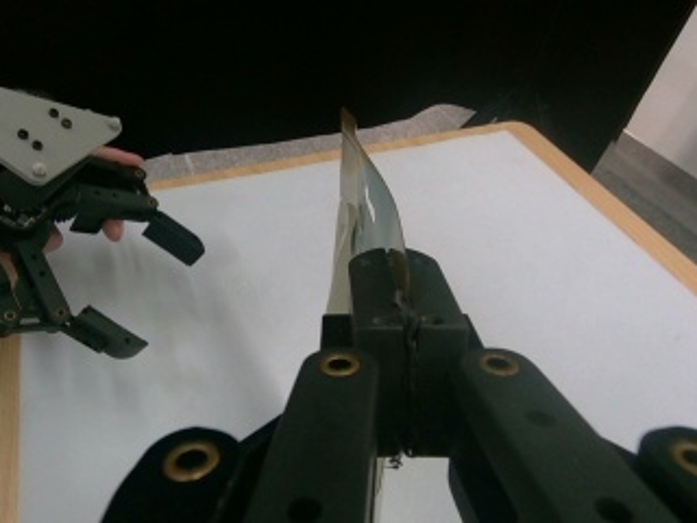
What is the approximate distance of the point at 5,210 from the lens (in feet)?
0.796

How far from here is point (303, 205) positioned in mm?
430

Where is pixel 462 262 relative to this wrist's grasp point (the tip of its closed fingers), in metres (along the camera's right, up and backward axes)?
(0.087, 0.005, -0.285)

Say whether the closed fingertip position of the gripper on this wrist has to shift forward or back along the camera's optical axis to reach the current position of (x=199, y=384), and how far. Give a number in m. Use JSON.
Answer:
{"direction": "forward", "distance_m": 0.191}

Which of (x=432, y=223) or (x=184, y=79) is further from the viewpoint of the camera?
(x=184, y=79)

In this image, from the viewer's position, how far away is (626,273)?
406 mm

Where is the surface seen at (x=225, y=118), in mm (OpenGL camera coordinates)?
(-291, 338, -1122)

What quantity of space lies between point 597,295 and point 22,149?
40.3 centimetres

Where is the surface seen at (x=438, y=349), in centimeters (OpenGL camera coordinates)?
(1.5, -1.5, -7.9)

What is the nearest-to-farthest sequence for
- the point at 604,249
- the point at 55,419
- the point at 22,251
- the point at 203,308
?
the point at 22,251, the point at 55,419, the point at 203,308, the point at 604,249

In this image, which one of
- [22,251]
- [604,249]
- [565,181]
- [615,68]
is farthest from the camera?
[615,68]

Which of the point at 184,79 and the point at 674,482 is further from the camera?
the point at 184,79

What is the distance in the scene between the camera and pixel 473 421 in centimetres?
6.5

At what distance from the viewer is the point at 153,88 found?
0.991 m

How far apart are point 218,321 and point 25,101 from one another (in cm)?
17.5

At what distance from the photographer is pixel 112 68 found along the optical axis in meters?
0.924

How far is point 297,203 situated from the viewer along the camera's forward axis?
0.430 m

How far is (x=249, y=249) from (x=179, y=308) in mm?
75

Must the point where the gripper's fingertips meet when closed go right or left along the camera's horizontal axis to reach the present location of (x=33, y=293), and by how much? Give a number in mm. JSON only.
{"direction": "left", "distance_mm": 173}

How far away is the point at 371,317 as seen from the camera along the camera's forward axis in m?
0.084

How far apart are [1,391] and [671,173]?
1.865m

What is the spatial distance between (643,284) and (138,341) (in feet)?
1.288

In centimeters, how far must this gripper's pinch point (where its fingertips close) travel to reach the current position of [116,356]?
21.0

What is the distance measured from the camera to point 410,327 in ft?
0.267

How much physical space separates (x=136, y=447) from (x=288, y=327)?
0.393 ft

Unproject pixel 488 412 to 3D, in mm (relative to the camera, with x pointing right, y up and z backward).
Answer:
(18, -20, -61)

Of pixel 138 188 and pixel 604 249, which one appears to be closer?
pixel 138 188
